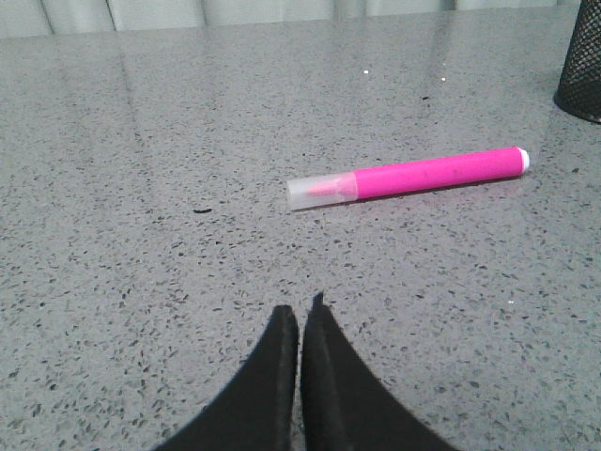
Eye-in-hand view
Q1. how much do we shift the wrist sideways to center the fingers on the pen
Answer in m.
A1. right: 0.060 meters

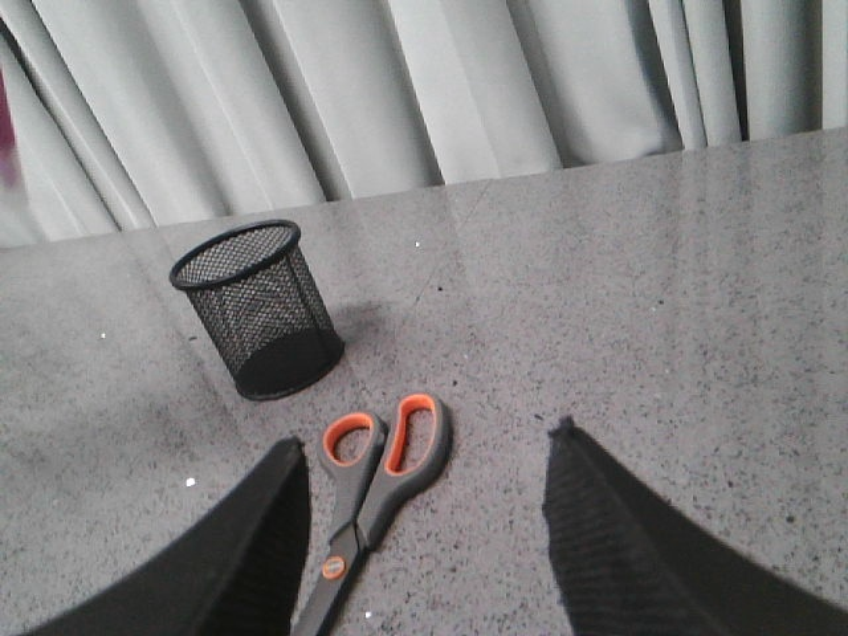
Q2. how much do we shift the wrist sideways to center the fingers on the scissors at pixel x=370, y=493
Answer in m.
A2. left: 0.028 meters

